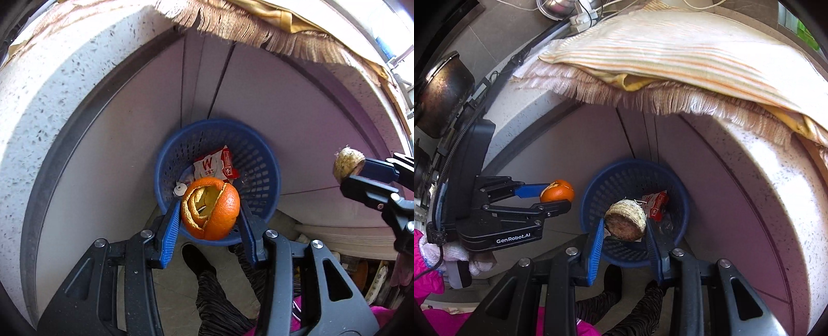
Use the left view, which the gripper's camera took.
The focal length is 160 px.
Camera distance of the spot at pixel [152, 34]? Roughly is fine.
8 cm.
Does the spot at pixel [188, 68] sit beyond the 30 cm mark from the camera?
No.
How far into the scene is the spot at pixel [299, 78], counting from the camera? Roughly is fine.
16 cm.
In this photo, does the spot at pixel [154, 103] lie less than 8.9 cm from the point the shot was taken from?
No.
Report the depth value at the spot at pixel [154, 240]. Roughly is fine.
7 cm.
